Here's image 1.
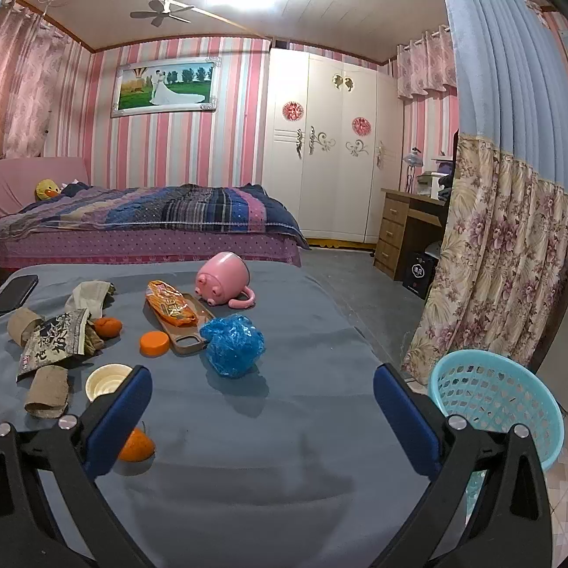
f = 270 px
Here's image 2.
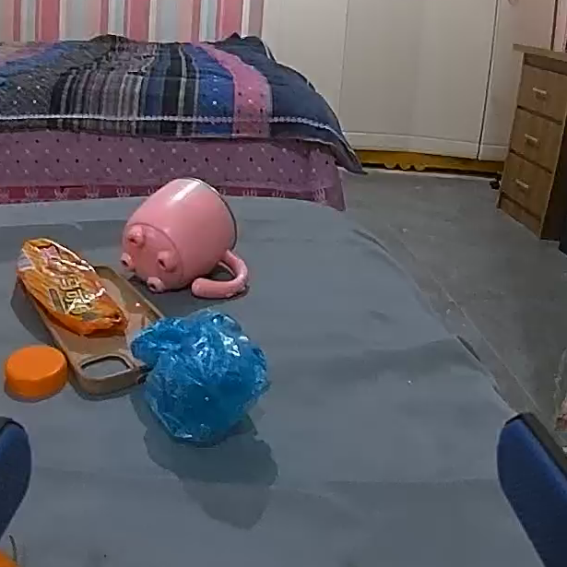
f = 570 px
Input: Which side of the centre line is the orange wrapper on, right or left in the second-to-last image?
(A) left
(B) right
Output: (A)
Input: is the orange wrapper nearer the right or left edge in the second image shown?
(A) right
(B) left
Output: (B)
